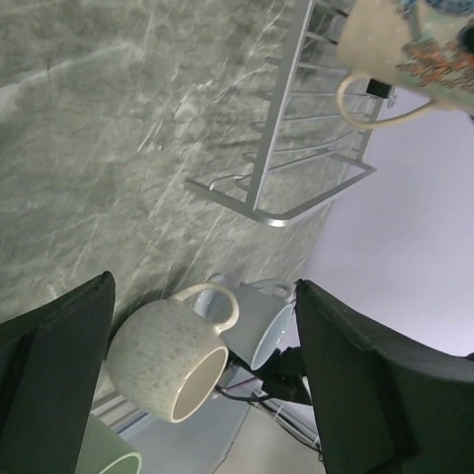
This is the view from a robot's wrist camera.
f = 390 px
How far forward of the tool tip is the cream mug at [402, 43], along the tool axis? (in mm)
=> 237
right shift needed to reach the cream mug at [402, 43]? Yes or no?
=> yes
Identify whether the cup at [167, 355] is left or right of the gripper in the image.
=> left
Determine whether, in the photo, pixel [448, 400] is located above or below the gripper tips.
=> below
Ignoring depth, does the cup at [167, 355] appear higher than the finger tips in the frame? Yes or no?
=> no
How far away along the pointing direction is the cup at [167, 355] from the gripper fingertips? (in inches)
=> 1.7
